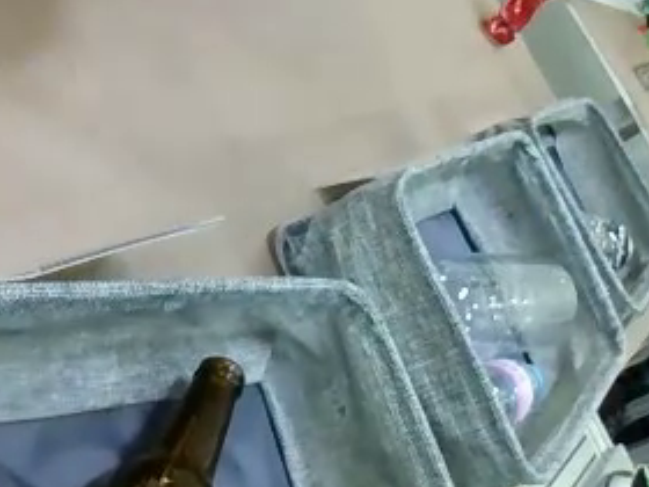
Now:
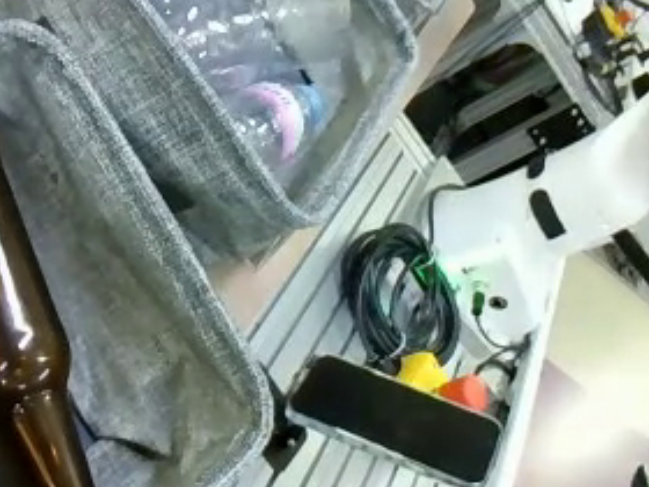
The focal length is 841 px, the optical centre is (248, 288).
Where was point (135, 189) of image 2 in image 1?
[415, 430]
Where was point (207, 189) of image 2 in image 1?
[461, 440]
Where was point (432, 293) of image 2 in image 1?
out of view
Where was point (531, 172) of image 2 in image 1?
out of view
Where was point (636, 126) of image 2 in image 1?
out of view
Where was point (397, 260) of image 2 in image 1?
out of view
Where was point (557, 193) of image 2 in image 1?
out of view
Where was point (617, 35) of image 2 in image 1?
out of view
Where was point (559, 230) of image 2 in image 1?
out of view
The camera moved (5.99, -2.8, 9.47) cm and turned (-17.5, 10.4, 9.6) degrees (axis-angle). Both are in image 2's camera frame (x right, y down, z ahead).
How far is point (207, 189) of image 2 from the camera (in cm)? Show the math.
Same point in image 1: (461, 440)
Lens distortion: too large to triangulate
Estimated depth: about 43.0 cm
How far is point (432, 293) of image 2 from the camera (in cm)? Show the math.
Same point in image 1: out of view, so can't triangulate
Estimated depth: about 91.0 cm
